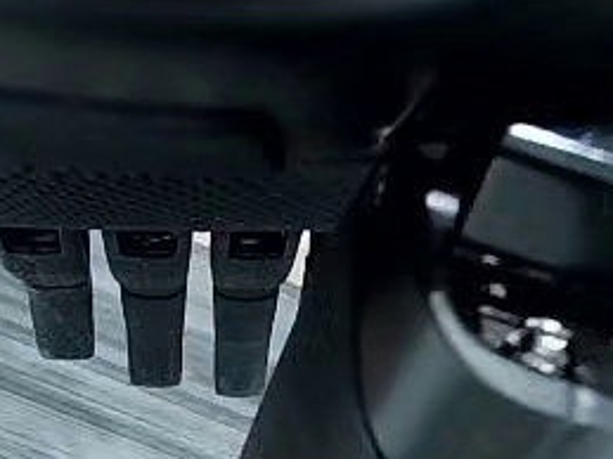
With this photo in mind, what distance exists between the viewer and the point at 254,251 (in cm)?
12.8

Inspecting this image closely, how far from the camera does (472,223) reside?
0.199 feet

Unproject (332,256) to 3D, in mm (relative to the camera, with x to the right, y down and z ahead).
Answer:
(2, 3, 70)

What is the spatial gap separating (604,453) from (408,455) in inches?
0.59

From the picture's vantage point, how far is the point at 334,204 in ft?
0.269

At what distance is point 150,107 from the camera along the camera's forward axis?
6.2 cm

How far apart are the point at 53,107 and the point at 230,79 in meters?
0.016

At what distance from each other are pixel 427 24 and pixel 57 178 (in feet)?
0.143

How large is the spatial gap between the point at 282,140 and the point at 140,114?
0.013m

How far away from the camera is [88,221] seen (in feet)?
0.292

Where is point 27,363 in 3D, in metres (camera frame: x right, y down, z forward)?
(-0.228, 0.107, 0.553)

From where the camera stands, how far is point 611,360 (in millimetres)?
60

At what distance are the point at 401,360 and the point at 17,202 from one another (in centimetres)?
5.1

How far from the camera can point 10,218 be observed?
0.291 ft

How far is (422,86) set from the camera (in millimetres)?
61

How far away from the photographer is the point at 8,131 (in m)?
0.065

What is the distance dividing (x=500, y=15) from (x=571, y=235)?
0.018 metres

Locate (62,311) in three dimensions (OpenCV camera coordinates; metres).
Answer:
(-0.055, 0.018, 0.155)
